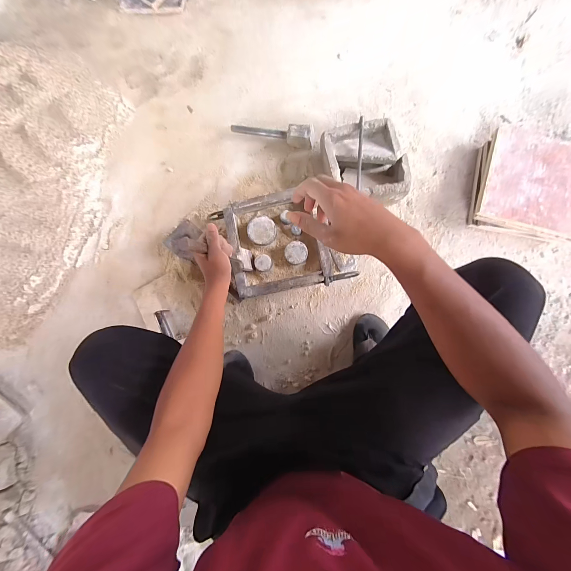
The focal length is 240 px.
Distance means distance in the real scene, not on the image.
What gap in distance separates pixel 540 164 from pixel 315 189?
730 millimetres

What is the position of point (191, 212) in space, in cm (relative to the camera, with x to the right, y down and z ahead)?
(-30.2, -23.6, 78.7)

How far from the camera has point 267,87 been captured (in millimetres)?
774

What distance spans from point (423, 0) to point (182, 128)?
83.7cm

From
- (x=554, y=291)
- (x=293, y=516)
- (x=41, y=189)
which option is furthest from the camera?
(x=41, y=189)

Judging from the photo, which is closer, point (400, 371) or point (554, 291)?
point (400, 371)

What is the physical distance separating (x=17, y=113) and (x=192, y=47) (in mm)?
647

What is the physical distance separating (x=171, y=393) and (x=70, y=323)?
716 mm

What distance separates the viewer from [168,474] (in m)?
0.271

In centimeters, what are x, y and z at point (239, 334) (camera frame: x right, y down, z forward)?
(-13.9, 14.8, 74.2)

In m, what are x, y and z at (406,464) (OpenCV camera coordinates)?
(0.181, 0.267, 0.365)

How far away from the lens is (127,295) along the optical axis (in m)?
0.786

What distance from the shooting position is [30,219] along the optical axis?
80.7 cm

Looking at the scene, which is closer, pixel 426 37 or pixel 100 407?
pixel 100 407

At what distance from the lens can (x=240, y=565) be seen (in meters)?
0.189

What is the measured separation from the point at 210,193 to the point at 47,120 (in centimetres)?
62.9

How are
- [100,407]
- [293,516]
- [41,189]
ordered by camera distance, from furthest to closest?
[41,189]
[100,407]
[293,516]

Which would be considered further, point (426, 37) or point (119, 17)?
point (119, 17)

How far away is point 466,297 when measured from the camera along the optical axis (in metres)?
0.269

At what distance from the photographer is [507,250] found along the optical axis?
0.686m

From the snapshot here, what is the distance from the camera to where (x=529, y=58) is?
27.68 inches

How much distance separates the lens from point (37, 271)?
0.779 m

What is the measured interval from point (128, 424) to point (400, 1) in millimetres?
1295
